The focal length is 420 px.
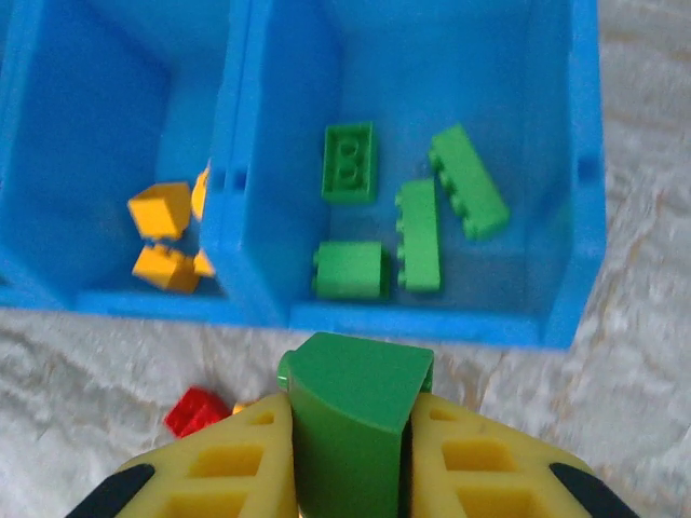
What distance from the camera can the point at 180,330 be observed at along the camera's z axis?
12.33 inches

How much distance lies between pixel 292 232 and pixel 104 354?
207 mm

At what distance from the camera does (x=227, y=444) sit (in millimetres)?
71

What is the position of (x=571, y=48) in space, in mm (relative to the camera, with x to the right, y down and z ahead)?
(86, -81, 160)

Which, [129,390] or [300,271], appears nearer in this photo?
[300,271]

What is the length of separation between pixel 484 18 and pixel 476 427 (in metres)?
0.296

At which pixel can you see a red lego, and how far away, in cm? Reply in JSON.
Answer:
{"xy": [197, 410], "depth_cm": 27.8}

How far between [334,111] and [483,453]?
263mm

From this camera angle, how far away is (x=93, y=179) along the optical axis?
286 millimetres

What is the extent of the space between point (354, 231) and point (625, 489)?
211mm

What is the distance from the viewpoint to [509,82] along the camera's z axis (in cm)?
27.4

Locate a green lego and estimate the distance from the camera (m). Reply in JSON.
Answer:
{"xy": [351, 433], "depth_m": 0.073}

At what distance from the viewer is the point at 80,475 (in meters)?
0.315

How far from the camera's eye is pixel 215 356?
30.2cm

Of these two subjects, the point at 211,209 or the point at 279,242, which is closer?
the point at 211,209

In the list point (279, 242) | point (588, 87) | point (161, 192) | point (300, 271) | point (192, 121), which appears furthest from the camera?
point (192, 121)

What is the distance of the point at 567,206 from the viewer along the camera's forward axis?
15.8 cm

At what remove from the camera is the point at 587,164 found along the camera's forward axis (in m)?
0.151

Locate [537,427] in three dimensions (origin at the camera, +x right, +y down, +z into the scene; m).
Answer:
(0.109, 0.096, 0.239)
